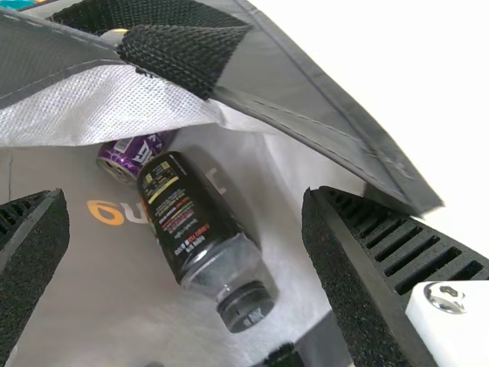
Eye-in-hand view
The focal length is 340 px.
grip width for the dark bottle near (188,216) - 6 cm.
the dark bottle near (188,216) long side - 16 cm.
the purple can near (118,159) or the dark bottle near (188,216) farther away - The purple can.
